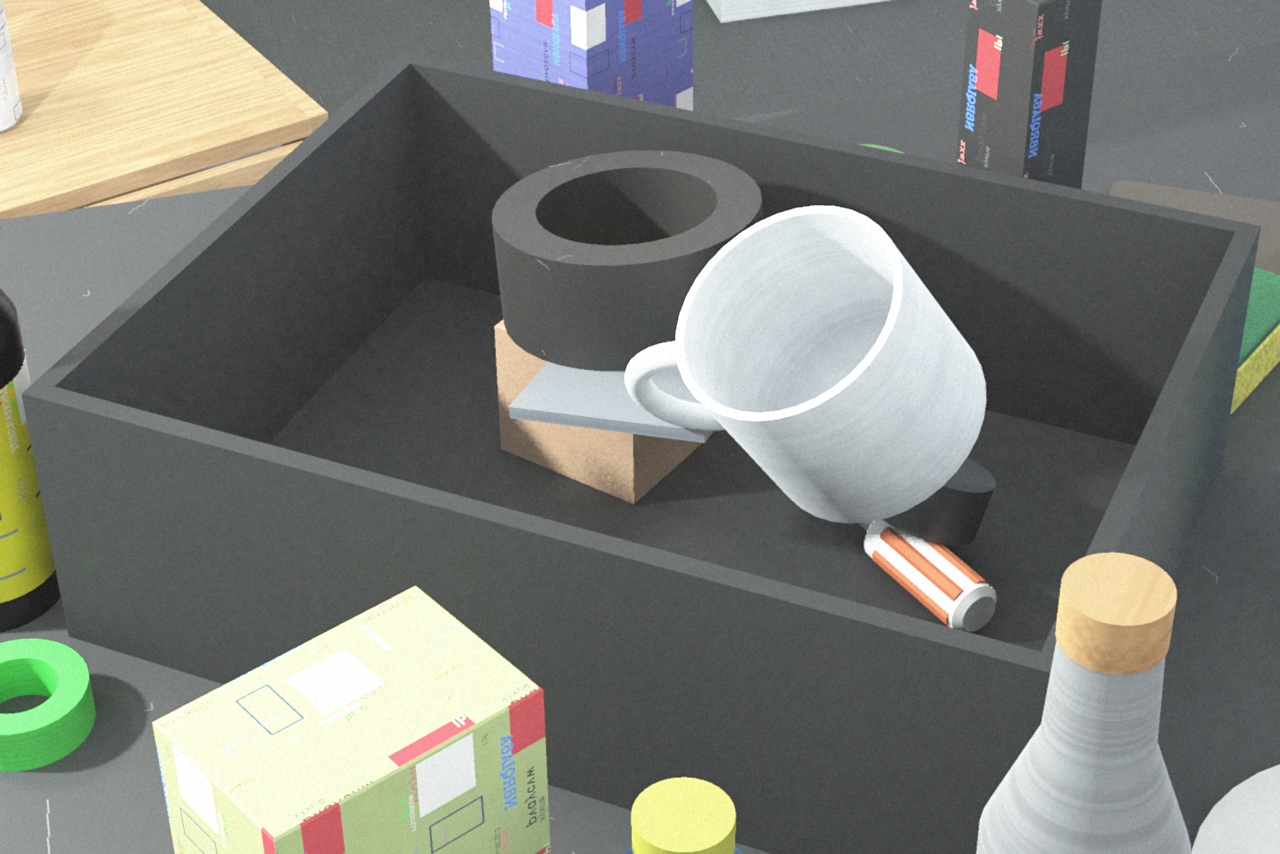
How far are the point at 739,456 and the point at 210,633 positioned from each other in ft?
0.837

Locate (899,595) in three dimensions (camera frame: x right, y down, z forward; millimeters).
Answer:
(106, 69, 992)

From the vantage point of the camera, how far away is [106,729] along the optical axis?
936 millimetres

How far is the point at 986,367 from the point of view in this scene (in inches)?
42.65

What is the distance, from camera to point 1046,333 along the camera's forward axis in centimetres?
106.0

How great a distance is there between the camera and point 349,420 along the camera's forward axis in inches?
43.09

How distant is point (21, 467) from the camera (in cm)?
95.1

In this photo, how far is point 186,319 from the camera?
3.252 ft

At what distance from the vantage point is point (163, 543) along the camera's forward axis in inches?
36.38

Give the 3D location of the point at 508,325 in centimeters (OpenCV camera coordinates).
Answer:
(-5.5, -4.2, 101.5)

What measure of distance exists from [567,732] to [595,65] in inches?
15.00

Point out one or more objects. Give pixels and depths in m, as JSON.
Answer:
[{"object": "mug", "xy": [806, 340], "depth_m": 0.942}]

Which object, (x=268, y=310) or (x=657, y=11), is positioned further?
(x=657, y=11)

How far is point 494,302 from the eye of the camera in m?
1.172

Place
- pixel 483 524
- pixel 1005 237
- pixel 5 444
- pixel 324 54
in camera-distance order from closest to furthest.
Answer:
pixel 483 524, pixel 5 444, pixel 1005 237, pixel 324 54

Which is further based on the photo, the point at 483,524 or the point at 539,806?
the point at 483,524

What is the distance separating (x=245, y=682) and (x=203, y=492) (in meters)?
0.193

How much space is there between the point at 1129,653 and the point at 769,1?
2612mm
